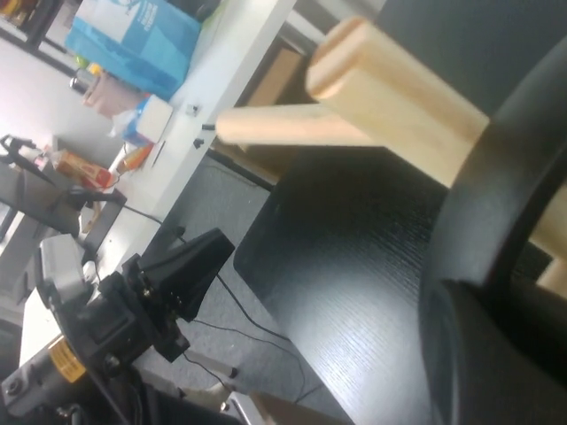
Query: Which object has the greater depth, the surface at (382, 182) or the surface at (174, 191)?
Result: the surface at (174, 191)
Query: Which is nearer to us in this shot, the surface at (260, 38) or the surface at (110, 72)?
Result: the surface at (260, 38)
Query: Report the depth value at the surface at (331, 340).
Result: about 22.6 inches
